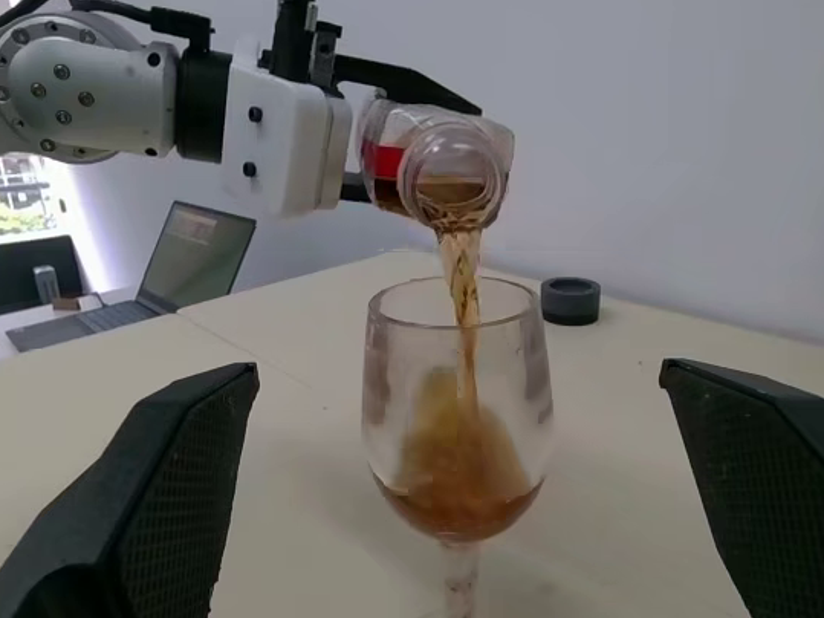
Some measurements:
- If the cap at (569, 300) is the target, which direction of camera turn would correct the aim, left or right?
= right
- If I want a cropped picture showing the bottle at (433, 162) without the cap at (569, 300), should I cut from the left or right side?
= right
